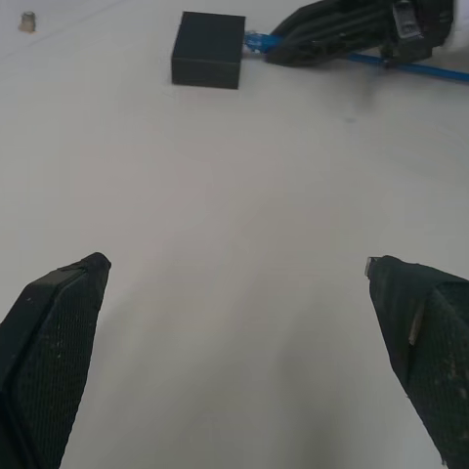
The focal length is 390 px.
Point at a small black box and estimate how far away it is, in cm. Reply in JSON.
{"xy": [210, 39], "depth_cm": 25.0}
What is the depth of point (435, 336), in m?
0.071
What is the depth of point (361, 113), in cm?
23.1
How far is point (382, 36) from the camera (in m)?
0.225
